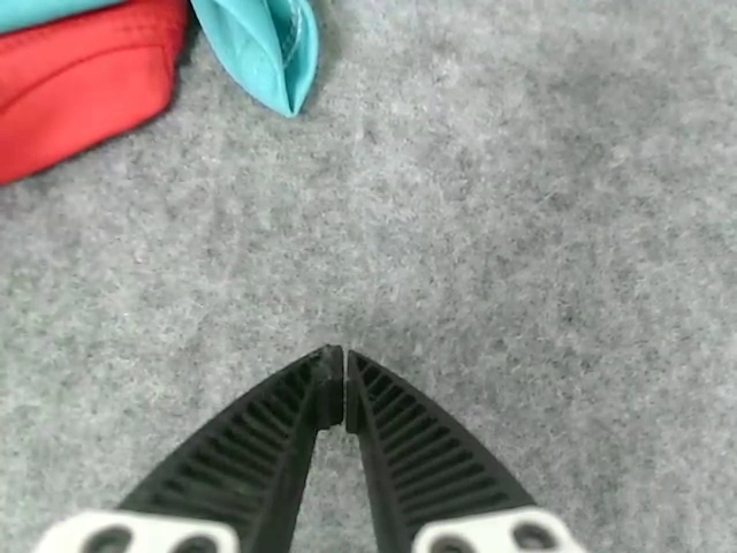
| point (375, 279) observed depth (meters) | 0.14 |
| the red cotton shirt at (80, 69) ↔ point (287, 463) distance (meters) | 0.11 |
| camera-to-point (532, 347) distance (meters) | 0.14 |
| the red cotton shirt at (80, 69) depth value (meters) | 0.13 |
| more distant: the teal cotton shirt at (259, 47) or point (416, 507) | teal cotton shirt at (259, 47) |
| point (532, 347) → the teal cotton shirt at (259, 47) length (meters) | 0.10 |
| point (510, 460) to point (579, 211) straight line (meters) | 0.07 |
